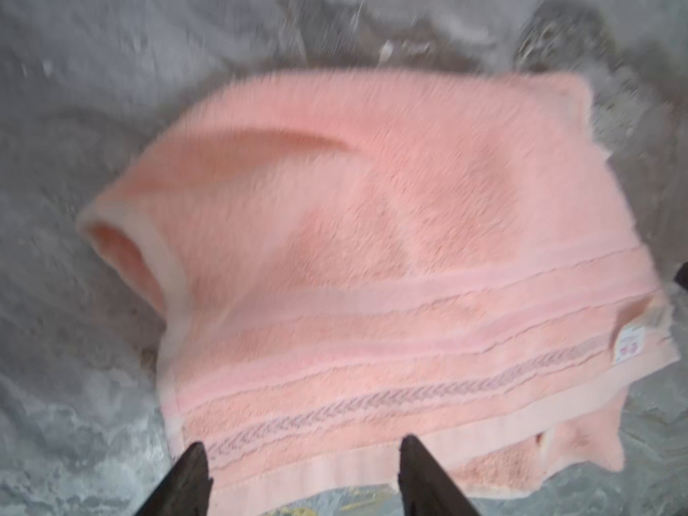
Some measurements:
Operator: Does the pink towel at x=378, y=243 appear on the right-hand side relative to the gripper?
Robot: Yes.
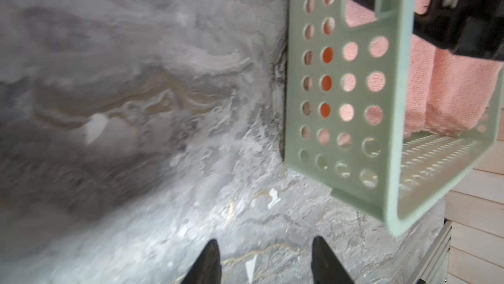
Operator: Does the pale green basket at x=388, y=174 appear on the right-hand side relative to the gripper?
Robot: Yes.
